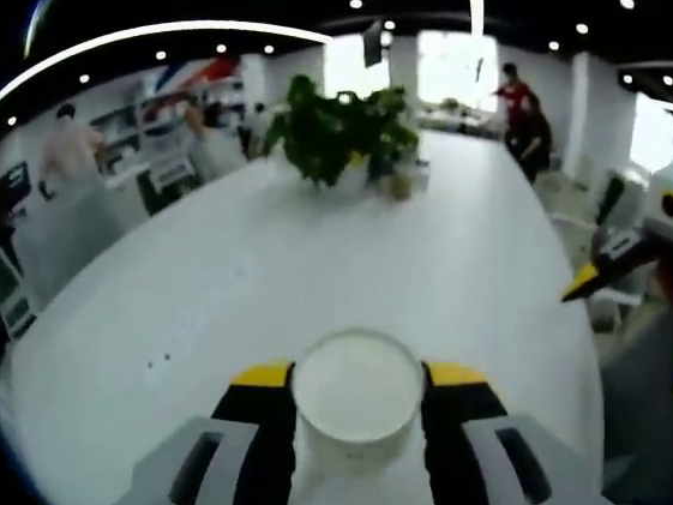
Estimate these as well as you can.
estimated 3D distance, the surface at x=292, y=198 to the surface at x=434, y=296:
48.0 centimetres
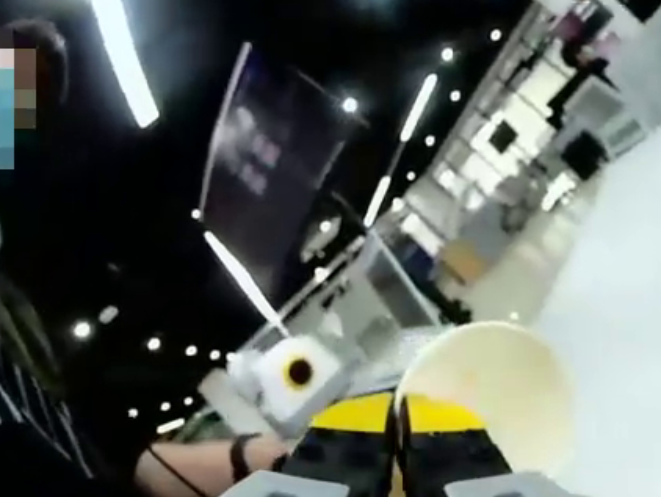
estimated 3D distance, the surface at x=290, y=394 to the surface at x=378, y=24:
352.3 centimetres
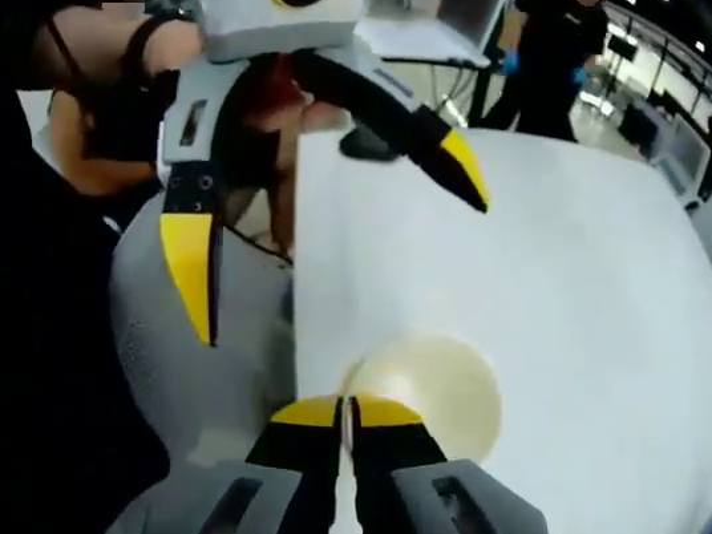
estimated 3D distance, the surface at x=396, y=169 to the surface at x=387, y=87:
27.1 centimetres
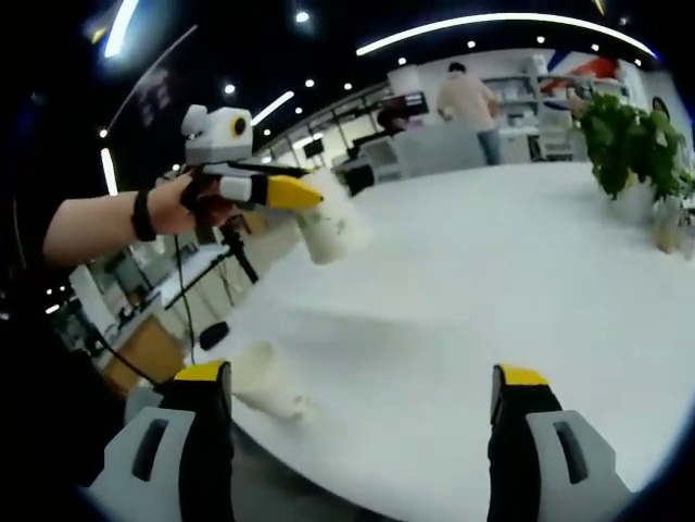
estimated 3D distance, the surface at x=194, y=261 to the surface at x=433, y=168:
115.3 centimetres
